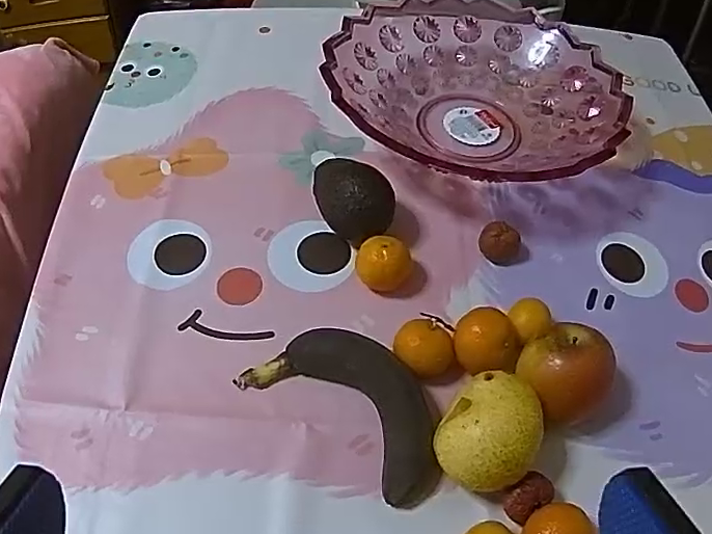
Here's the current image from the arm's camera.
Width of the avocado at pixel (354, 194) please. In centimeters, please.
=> 5.5
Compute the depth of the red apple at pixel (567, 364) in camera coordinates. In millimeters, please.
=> 372
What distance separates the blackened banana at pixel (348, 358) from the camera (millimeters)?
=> 409
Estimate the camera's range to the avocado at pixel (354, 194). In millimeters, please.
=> 461
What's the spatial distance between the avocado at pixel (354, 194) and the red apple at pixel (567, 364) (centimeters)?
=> 19.3
